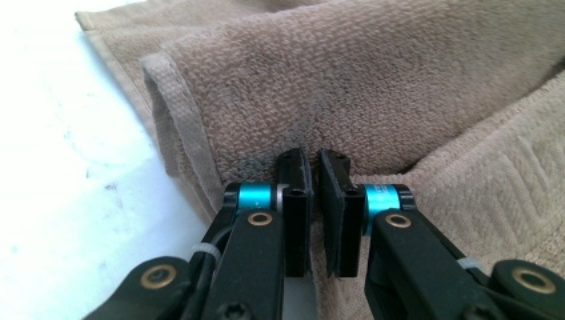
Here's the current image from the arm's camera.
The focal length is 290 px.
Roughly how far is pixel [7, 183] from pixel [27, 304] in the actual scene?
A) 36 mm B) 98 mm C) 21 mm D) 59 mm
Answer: D
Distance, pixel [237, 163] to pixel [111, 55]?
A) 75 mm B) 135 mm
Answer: B
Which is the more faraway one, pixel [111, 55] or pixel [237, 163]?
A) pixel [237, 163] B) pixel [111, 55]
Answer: B
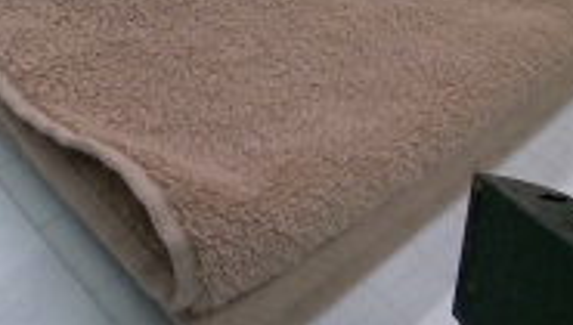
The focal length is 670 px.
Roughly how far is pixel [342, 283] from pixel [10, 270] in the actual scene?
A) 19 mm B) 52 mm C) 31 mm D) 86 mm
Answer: D
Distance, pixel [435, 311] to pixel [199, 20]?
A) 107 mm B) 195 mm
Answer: A
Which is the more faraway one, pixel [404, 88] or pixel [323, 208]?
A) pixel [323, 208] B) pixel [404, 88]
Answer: B
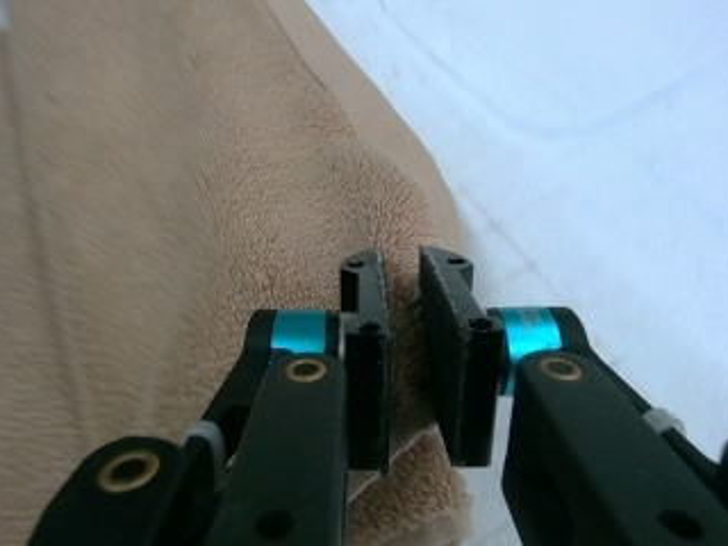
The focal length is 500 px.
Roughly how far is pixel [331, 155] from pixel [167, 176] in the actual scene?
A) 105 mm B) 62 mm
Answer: B
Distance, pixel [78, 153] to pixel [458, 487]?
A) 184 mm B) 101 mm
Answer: A
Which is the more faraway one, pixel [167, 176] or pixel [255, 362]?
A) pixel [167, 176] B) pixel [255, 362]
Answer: A
